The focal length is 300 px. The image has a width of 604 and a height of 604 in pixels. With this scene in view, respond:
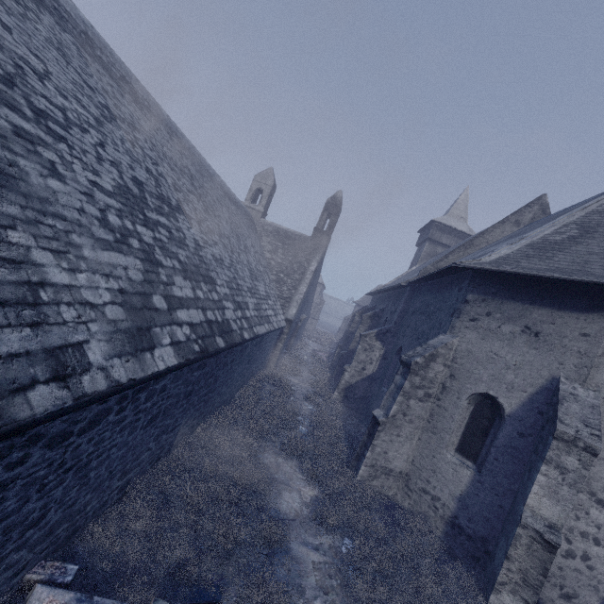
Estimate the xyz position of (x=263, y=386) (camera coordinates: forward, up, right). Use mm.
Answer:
(14211, -3975, -1799)

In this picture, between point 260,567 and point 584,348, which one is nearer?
point 260,567

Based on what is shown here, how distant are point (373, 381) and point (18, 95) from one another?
49.3 feet

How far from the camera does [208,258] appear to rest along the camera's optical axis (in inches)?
335

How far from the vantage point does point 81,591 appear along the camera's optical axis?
146 inches

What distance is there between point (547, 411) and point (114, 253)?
9.12m

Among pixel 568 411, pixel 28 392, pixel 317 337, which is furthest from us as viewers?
pixel 317 337

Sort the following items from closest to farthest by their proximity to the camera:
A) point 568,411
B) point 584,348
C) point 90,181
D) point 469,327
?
point 90,181
point 568,411
point 584,348
point 469,327

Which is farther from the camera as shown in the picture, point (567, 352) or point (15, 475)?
point (567, 352)

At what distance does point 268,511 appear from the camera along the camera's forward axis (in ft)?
21.2

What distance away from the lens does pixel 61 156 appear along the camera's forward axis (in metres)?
4.42

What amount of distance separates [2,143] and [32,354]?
266cm

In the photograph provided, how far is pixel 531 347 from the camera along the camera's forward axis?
7484mm

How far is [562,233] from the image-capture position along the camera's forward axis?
8523mm

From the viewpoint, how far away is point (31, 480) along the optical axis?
297 centimetres

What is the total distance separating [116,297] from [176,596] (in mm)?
4005

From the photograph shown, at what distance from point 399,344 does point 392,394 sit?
17.9 feet

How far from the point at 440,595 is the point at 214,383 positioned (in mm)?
6406

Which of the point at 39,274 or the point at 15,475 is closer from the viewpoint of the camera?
the point at 15,475

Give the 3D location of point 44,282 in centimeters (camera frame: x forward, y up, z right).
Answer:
(312, 20, -265)

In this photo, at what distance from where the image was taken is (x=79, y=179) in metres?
4.56

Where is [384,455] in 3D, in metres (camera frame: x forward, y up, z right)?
(8.73, -4.43, 2.39)

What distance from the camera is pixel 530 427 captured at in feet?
23.0
